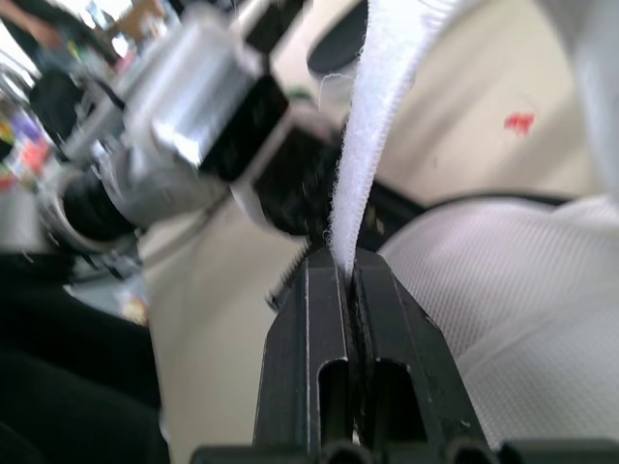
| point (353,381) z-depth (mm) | 62 |
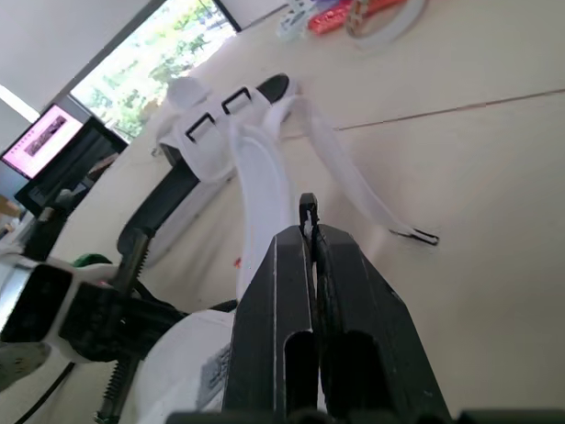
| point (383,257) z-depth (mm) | 196 |
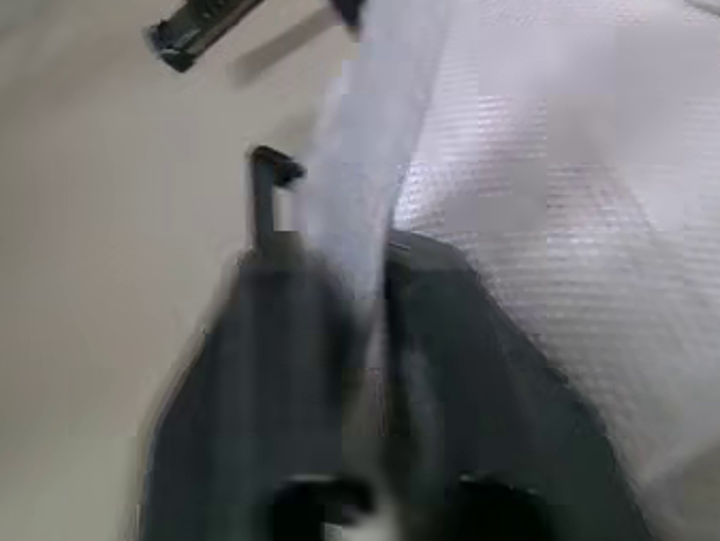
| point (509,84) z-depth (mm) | 114 |
